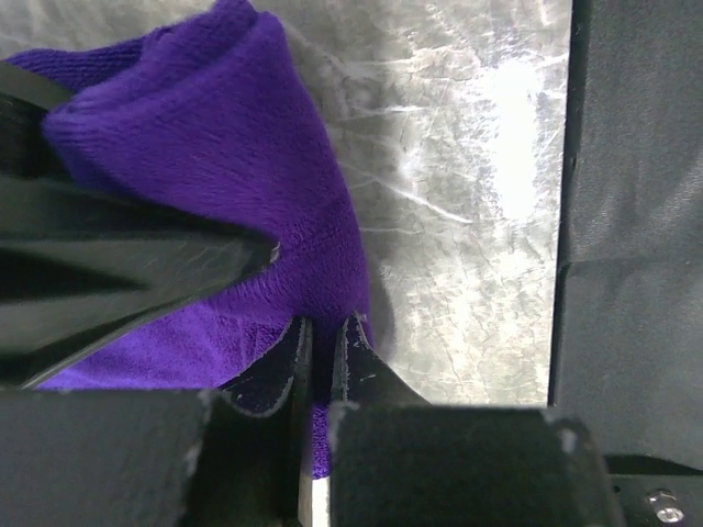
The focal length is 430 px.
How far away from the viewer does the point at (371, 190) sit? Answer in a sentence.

It's 6 inches away.

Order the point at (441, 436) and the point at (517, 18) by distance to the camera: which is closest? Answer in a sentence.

The point at (441, 436) is closer to the camera.

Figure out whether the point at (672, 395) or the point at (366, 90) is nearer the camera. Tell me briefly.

Closer: the point at (366, 90)

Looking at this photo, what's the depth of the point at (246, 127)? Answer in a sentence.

The depth is 4 inches.

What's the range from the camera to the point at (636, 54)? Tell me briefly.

About 5 inches.

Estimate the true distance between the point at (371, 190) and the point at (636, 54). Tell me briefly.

Roughly 3 inches in a straight line.

